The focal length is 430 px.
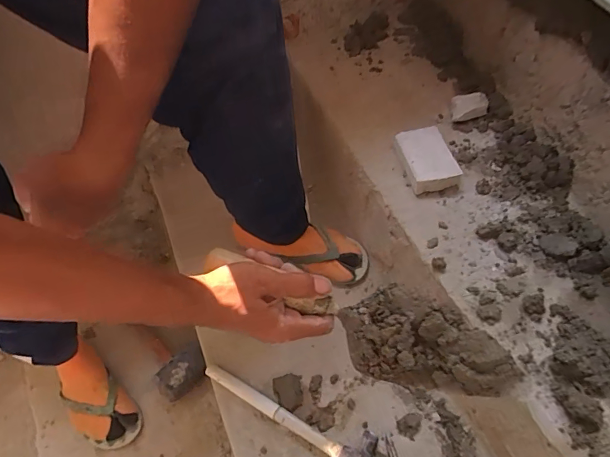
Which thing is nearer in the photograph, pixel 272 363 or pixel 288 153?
pixel 288 153

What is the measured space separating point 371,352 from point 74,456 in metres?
0.676

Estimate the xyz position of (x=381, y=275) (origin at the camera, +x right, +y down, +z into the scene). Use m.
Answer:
(0.137, 0.087, 0.773)

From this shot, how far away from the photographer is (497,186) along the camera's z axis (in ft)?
2.306

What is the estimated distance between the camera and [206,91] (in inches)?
18.54

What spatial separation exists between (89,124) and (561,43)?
2.167 feet

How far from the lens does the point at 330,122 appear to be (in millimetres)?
862

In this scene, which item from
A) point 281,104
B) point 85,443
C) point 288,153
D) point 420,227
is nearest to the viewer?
point 281,104

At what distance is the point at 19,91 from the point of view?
0.686m

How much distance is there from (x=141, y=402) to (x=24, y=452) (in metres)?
0.349

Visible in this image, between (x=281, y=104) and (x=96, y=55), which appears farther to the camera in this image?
(x=281, y=104)

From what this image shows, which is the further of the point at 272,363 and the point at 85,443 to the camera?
the point at 85,443

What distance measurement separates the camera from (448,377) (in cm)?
37.8

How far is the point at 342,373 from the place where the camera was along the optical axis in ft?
2.236

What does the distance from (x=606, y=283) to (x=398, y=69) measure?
59.0cm

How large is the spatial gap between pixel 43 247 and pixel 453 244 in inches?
20.69

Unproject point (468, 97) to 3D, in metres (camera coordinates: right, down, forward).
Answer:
(0.298, -0.236, 0.813)

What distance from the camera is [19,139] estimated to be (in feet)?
2.298

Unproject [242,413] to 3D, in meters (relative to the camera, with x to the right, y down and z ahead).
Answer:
(-0.097, 0.285, 0.635)

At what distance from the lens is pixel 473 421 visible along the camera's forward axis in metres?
0.593

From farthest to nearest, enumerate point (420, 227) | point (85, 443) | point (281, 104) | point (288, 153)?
point (85, 443)
point (420, 227)
point (288, 153)
point (281, 104)

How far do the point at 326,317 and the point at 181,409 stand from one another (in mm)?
537

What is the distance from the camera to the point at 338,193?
0.861m
